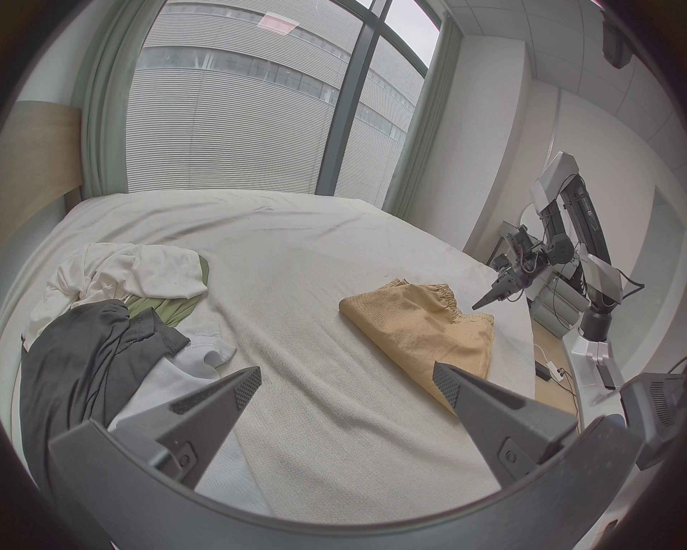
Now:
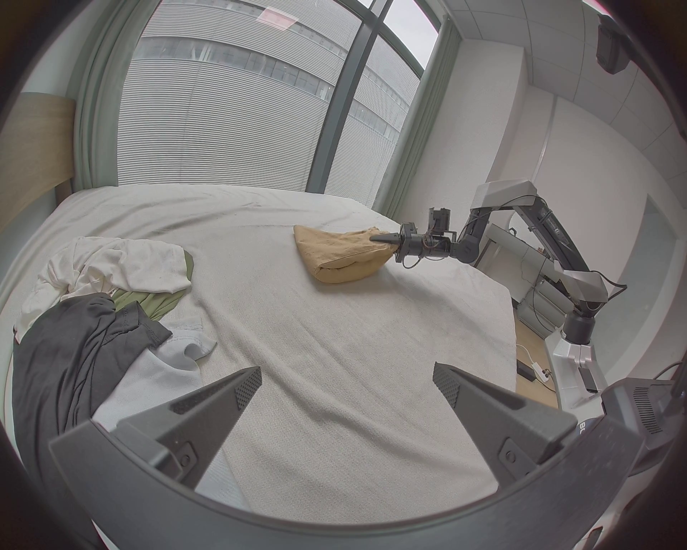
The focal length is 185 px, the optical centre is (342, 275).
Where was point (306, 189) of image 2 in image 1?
[316, 191]
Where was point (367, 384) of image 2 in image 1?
[392, 387]
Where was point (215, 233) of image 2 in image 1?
[229, 237]
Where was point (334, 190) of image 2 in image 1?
[343, 191]
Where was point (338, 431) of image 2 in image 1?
[365, 437]
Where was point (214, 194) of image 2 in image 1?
[226, 198]
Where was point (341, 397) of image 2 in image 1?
[366, 402]
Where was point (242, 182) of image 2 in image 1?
[252, 187]
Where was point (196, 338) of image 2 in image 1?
[215, 344]
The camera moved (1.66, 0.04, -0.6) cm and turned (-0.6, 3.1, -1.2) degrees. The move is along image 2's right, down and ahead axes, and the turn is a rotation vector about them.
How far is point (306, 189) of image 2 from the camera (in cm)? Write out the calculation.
Same point in image 1: (316, 191)
Lens distortion: small
Corrected for the turn = (316, 191) rotated by (0.6, -3.1, 1.2) degrees = (307, 187)
Disparity in y = 187 - 189 = -2 px, too small to triangulate
Depth ≈ 143.8 cm
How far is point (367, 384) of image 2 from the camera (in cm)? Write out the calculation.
Same point in image 1: (392, 387)
Lens distortion: too large to triangulate
Depth ≈ 22.8 cm
